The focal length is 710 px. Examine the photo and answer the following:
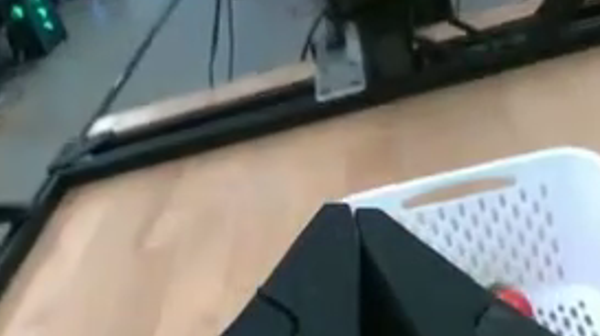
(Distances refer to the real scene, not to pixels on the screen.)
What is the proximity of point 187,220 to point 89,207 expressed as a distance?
13.6 cm

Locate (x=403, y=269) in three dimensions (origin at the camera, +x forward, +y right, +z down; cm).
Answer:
(8.5, 1.2, 1.2)

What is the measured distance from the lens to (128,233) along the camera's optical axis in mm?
605

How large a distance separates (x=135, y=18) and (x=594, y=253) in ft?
13.645

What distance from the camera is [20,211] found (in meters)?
0.649

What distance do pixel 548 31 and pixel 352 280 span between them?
61.4 centimetres

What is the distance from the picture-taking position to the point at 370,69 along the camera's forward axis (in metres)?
0.670

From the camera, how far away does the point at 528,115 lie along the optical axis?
0.569m

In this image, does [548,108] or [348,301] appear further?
[548,108]

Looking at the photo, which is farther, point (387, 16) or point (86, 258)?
point (387, 16)

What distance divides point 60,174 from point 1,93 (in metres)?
3.543

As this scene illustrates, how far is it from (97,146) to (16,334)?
26.0 centimetres

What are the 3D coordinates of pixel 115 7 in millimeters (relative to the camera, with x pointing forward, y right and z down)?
(4543, -1197, -1044)

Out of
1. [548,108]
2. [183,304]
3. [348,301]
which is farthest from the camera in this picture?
[548,108]

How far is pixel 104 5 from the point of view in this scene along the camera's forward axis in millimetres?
4631

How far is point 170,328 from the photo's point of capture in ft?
1.569

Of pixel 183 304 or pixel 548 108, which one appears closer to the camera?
pixel 183 304

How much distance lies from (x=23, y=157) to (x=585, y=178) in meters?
2.993

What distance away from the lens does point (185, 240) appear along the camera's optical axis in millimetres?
569

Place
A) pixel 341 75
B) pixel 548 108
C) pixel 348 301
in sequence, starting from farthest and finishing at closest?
1. pixel 341 75
2. pixel 548 108
3. pixel 348 301

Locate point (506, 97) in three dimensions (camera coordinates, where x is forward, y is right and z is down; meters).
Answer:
(0.606, 0.176, -0.061)

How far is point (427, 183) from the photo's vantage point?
0.375 m

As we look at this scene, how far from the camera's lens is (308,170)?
1.974 ft
